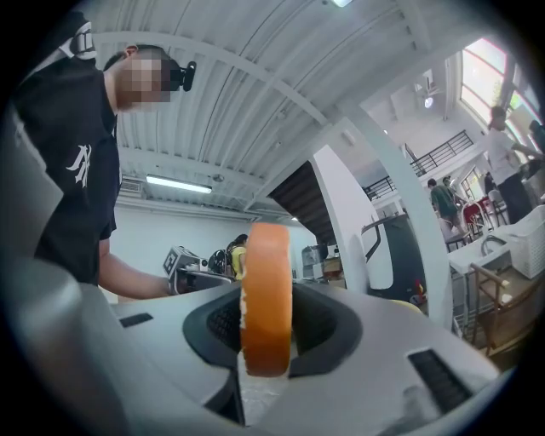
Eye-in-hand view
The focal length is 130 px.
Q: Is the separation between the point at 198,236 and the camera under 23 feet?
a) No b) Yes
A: b
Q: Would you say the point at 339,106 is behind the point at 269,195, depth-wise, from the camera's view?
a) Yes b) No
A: b
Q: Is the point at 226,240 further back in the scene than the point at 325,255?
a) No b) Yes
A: b
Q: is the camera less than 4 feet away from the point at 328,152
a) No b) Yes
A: a
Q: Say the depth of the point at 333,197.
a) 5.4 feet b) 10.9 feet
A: a
